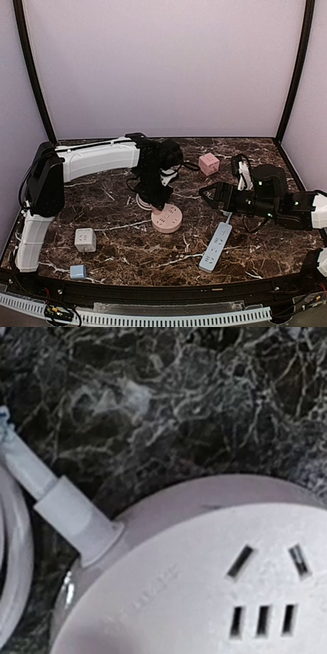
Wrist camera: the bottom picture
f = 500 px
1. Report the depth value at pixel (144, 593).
around 10.2 centimetres
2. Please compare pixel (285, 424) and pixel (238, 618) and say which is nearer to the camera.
pixel (238, 618)
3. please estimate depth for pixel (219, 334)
around 12.1 centimetres
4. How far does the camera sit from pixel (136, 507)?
around 12.1 centimetres
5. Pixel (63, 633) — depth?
around 10.3 centimetres
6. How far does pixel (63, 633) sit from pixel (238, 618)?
around 3.8 centimetres
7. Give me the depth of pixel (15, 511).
around 11.7 centimetres
